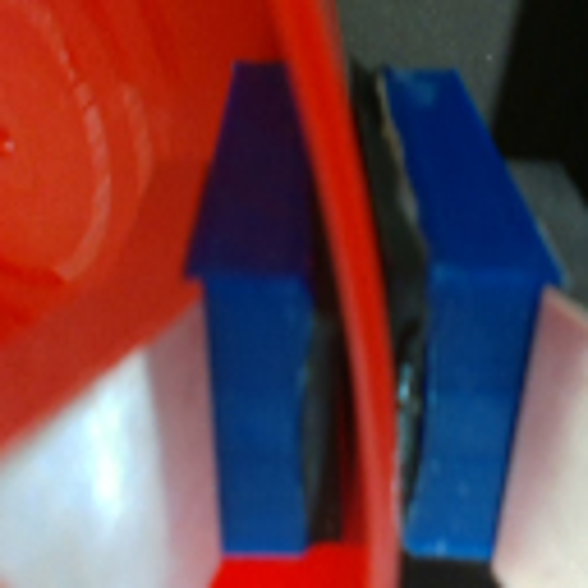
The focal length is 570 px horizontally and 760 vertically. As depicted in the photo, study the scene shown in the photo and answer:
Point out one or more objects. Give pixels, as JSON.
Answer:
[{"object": "orange-red bowl", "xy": [117, 209]}]

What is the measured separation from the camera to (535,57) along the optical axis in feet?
0.89

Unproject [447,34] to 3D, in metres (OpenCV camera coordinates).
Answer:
(0.071, -0.089, 0.264)

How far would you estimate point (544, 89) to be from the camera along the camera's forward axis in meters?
0.28

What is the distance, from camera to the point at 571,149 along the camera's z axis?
0.28 meters

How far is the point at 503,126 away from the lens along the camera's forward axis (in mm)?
280

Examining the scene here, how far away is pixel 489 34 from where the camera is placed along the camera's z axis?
0.871 feet

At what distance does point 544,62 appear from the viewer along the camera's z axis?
27.1cm

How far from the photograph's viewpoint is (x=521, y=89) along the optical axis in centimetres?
27.5

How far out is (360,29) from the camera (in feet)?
0.86

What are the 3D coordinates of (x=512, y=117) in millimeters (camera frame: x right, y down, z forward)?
(106, -64, 279)
